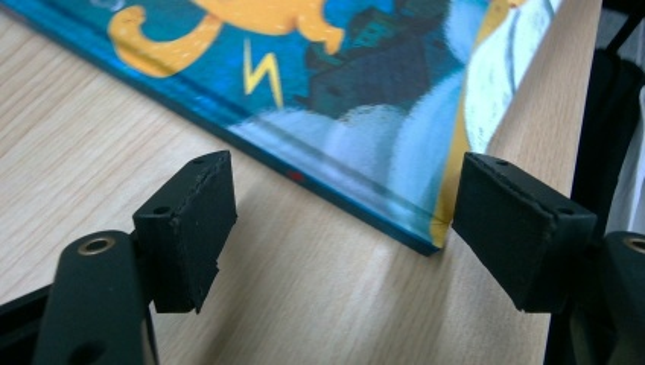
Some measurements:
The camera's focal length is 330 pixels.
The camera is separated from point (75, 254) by 7 cm.
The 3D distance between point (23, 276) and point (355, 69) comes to 15 cm.
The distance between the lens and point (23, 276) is 11 cm.
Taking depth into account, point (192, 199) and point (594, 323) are 9 cm apart.
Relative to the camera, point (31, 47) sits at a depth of 15 cm.
